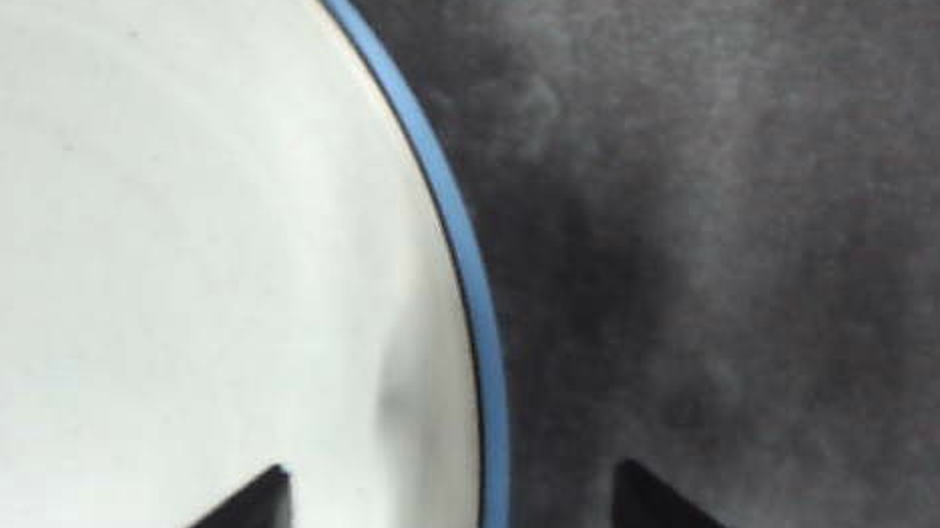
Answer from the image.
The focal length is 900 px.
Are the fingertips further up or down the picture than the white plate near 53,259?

down

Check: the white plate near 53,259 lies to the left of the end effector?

yes

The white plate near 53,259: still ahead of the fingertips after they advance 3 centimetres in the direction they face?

yes

